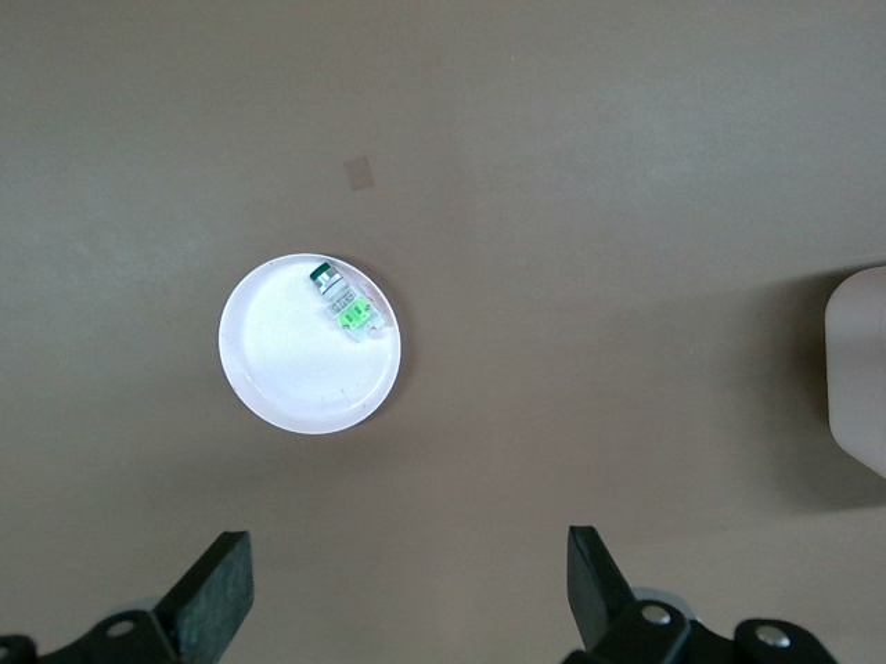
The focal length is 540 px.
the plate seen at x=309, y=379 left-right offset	left: 5.3 in
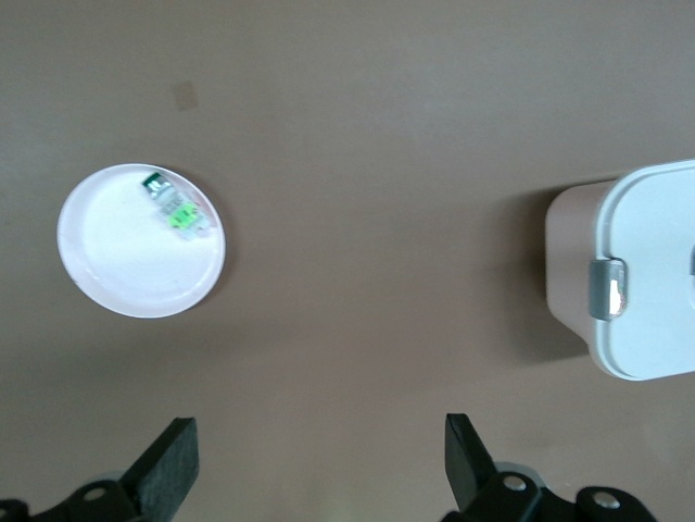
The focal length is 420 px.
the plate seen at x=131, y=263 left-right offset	left: 10.2 in
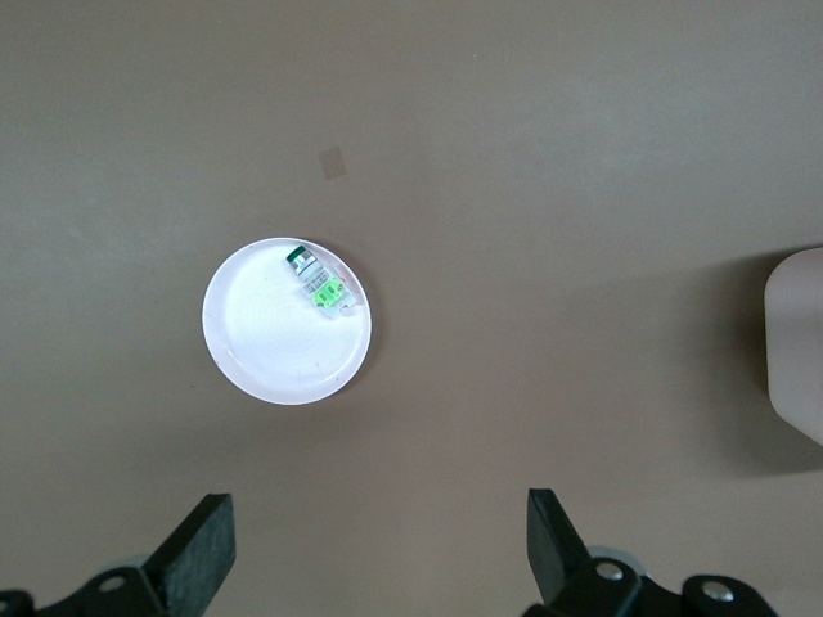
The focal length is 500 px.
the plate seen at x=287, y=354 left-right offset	left: 5.3 in
